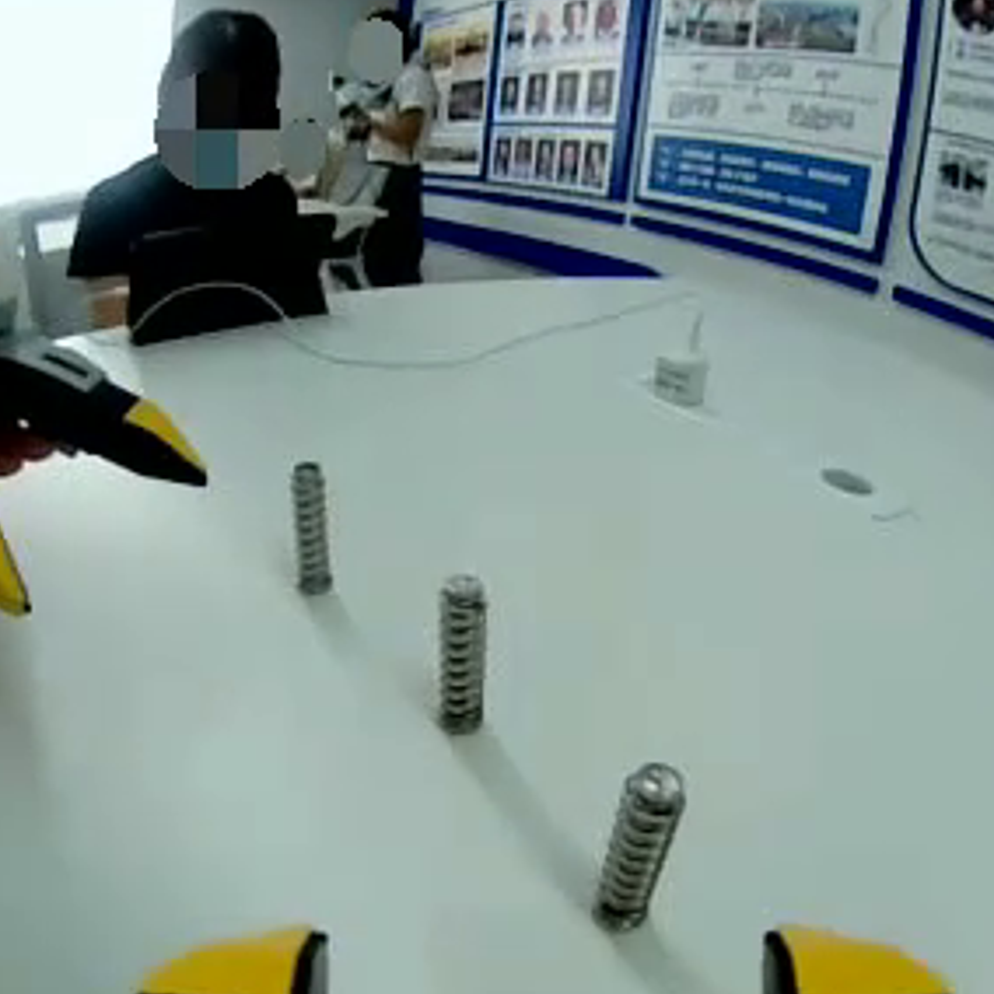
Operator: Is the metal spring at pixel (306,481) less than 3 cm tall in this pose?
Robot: No
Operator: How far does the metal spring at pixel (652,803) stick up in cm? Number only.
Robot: 5.8
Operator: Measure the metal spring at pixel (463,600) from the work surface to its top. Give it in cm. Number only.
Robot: 5.7
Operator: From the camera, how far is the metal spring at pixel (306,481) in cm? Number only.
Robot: 29.1
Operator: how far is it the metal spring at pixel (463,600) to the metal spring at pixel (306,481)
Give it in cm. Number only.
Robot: 11.0
